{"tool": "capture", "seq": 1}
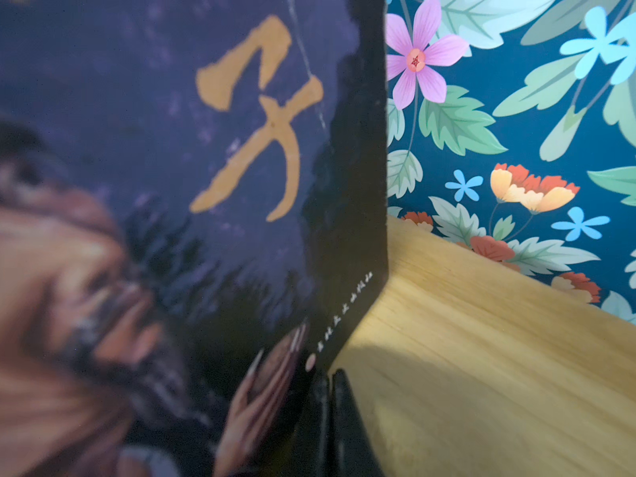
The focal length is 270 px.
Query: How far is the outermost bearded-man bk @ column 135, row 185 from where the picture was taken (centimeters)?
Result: 4.3
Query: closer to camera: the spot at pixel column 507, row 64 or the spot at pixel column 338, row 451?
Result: spot at pixel column 338, row 451
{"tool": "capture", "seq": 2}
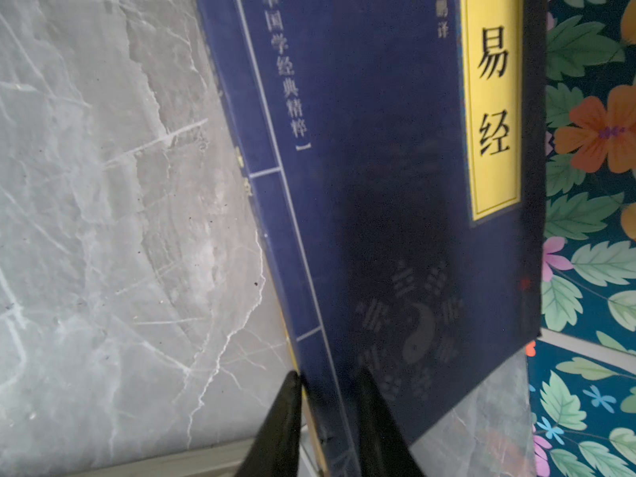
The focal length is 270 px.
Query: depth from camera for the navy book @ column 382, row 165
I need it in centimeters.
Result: 9.4
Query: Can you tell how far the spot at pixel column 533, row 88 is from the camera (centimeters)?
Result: 12.7
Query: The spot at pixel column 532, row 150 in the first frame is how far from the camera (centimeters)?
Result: 21.1
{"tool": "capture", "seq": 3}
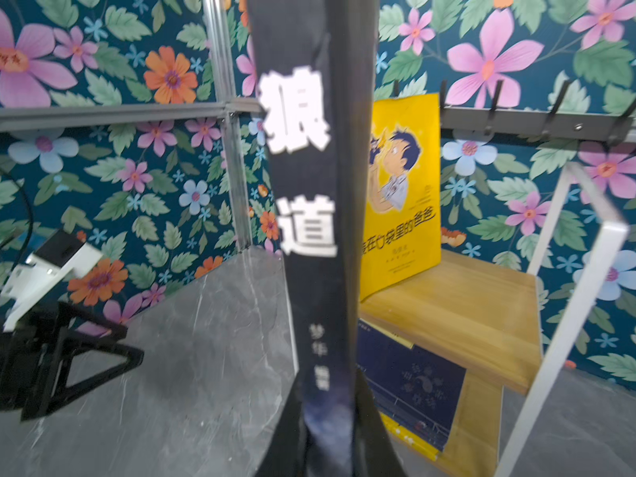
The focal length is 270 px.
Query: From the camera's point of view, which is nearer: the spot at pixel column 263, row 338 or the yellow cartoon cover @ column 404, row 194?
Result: yellow cartoon cover @ column 404, row 194
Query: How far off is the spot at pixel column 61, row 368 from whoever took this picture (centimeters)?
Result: 25.0
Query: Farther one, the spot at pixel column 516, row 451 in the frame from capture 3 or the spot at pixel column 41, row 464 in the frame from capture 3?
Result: spot at pixel column 41, row 464 in the frame from capture 3
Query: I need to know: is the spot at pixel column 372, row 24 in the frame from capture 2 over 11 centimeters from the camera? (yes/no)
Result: No.
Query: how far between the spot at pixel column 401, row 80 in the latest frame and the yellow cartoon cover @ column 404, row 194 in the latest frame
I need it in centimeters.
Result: 27.5
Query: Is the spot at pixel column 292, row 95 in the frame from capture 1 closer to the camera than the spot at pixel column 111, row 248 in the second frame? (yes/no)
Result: Yes.
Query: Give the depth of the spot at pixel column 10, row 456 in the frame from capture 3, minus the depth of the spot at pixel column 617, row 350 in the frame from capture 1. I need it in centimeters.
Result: 26.1
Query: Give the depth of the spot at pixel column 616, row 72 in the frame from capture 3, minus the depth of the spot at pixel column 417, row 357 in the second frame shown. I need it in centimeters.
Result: 23.6
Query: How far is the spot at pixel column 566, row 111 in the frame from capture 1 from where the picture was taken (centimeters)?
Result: 18.6
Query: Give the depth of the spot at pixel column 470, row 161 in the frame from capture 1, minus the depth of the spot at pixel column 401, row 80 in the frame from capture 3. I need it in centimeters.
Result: -24.8
